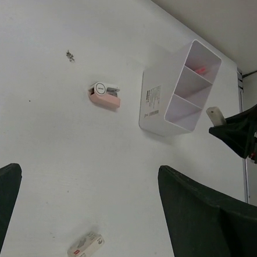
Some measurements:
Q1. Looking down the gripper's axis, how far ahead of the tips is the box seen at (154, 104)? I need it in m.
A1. Estimated 0.270 metres.

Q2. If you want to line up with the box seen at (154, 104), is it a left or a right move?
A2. Confirmed: right.

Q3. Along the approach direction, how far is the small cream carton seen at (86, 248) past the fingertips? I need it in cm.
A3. Approximately 1.4 centimetres.

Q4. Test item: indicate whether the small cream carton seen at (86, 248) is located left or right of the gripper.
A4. Hmm, left.

